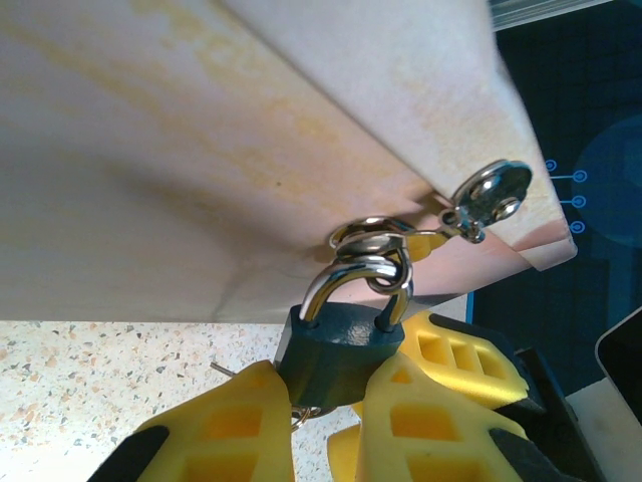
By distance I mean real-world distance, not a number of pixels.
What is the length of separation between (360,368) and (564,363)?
594 millimetres

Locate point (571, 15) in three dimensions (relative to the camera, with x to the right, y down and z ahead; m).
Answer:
(0.376, -0.337, 0.580)

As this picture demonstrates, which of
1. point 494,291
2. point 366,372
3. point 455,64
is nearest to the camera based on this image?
point 455,64

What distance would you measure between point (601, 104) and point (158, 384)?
0.65 m

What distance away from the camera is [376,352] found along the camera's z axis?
80mm

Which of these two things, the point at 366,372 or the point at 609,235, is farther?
the point at 609,235

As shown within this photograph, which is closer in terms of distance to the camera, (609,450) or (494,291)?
(609,450)

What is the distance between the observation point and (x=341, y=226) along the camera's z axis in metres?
0.07

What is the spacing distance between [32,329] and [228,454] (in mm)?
124

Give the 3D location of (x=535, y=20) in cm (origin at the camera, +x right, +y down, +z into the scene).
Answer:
(33.4, -34.2, 60.2)

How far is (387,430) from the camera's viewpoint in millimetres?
62

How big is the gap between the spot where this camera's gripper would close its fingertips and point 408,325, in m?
0.04

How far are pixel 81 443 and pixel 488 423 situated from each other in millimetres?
163

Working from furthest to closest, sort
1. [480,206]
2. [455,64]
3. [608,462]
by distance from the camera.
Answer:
[608,462]
[480,206]
[455,64]

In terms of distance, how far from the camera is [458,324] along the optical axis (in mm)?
138

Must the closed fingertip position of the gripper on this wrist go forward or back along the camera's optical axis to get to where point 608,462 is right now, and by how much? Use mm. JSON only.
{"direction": "forward", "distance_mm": 34}

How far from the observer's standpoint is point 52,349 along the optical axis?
0.480ft

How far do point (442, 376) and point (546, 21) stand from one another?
692 mm

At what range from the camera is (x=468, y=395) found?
0.12 metres

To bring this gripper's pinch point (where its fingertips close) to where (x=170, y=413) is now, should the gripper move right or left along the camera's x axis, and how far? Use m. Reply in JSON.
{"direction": "left", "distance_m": 0.027}

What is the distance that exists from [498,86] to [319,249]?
0.159 feet

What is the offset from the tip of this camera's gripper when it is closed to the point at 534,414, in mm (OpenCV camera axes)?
(72, 25, 40)

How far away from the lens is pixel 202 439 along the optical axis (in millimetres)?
61

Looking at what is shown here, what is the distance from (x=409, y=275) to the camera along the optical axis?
7.2 cm

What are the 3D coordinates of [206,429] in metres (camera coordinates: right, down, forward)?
(-0.019, 0.032, 0.065)

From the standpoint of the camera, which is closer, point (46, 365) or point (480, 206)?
point (480, 206)

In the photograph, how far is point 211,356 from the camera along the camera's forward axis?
20.6cm
